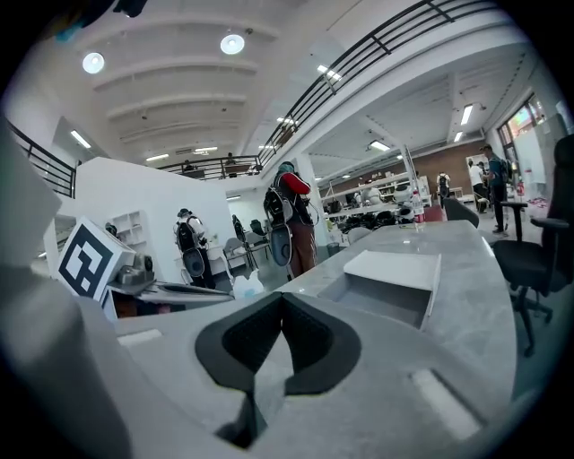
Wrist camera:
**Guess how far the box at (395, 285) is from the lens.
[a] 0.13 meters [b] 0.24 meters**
[b] 0.24 meters

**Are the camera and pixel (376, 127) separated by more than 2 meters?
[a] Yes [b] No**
[a] Yes

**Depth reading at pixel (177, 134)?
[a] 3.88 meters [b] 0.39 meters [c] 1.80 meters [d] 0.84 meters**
[a] 3.88 meters

